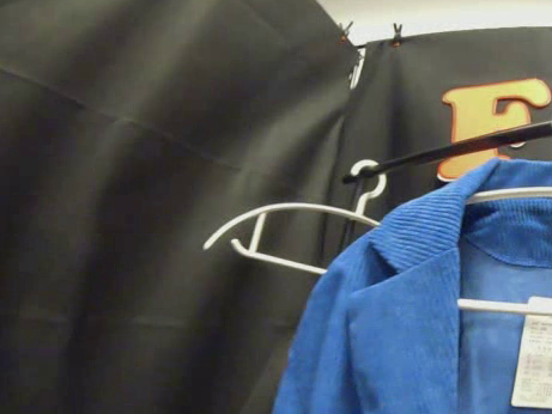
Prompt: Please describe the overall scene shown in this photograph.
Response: A blue corduroy jacket hangs on a white hanger at the right, beside an empty white hanger on a dark rail. Black fabric covers the background, held by small clips at the top. An orange letter F is displayed on the fabric at the upper right.

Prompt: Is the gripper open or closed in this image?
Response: No gripper is visible.

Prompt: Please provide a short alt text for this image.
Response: A blue corduroy jacket and an empty white hanger hang in front of a black fabric backdrop.

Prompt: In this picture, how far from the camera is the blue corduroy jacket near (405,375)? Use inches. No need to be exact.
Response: Approx. 7 inches.

